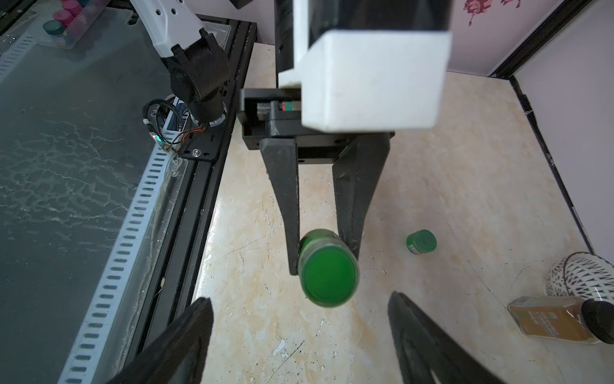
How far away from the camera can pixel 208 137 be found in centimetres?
41.7

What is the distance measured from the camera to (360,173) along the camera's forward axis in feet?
0.400

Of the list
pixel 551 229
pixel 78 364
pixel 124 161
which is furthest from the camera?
pixel 551 229

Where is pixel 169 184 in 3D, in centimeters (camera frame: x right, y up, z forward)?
(-22.8, 0.1, 37.9)

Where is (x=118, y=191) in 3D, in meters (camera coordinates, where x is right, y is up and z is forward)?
(-0.305, -0.011, 0.364)

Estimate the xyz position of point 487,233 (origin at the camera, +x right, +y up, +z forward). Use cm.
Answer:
(35.3, -8.4, 40.2)

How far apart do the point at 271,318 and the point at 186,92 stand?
0.342 m

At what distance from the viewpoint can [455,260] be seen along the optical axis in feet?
1.231

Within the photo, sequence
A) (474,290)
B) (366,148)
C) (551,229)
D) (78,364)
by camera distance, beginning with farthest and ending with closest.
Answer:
(551,229), (474,290), (78,364), (366,148)

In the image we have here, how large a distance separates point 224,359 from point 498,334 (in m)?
0.412

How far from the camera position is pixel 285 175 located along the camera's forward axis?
0.389 feet

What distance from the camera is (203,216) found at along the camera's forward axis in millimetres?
365

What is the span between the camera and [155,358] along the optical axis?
0.064 meters

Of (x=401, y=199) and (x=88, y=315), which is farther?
(x=401, y=199)

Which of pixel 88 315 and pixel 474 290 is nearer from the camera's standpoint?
pixel 88 315

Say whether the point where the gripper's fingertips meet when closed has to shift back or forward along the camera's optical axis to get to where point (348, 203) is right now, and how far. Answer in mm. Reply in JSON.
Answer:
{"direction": "forward", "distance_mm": 35}

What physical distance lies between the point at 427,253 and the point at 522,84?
58.7 cm

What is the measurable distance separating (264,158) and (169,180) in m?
0.338

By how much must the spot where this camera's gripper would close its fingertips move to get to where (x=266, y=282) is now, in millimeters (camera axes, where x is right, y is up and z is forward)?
(-51, -89, 236)

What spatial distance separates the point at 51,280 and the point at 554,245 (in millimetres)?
839

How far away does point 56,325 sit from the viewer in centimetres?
28.4

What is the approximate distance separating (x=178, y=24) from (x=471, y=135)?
0.609 meters

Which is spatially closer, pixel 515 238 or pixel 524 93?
pixel 515 238

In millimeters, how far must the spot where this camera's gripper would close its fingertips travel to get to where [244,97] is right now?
104

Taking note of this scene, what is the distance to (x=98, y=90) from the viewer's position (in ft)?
1.457

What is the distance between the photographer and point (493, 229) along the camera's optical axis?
0.407 m

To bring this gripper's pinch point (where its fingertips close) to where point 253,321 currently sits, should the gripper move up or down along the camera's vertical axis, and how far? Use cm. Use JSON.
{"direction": "down", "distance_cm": 13.2}
